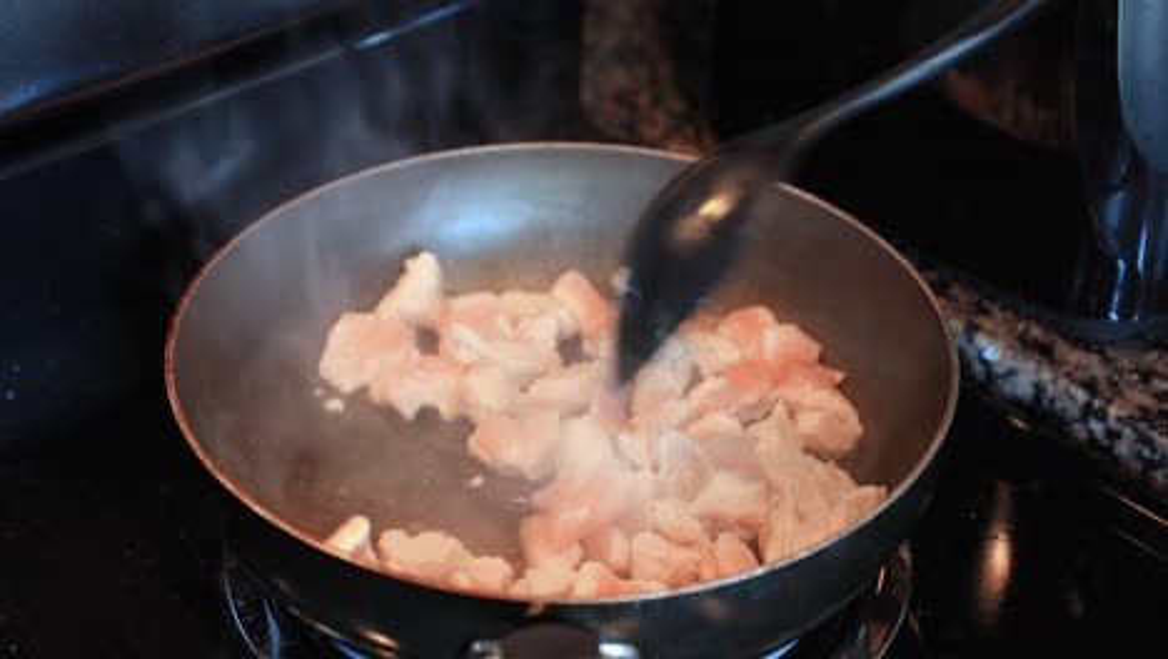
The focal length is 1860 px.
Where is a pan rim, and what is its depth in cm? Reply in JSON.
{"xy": [492, 151], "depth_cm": 68.1}
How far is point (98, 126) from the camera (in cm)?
63.2
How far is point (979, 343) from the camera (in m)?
0.644
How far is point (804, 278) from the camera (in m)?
0.660
